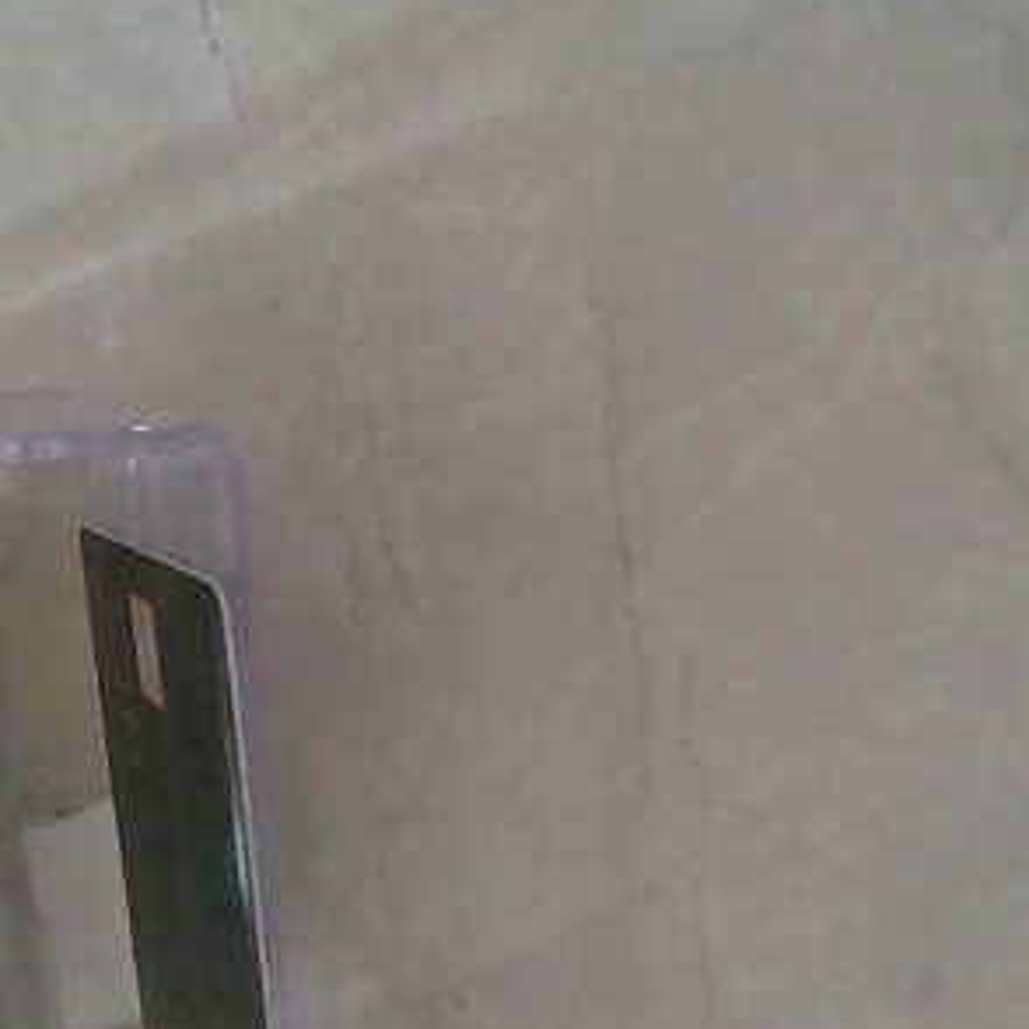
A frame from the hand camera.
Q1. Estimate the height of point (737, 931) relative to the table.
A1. 0.0 cm

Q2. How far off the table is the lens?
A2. 18.0 cm

